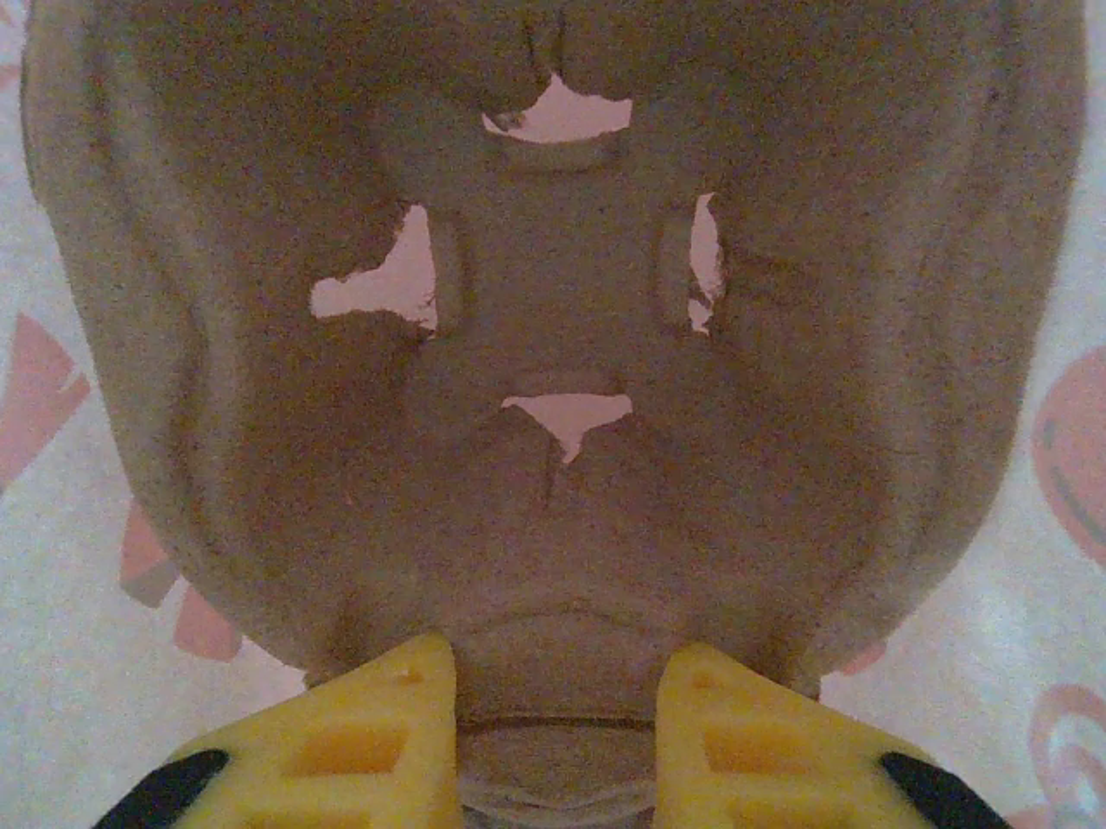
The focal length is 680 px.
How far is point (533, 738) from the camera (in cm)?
8.5
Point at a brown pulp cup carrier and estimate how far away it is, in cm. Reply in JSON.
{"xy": [553, 346], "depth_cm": 11.8}
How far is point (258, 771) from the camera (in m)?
0.061
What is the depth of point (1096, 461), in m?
0.172
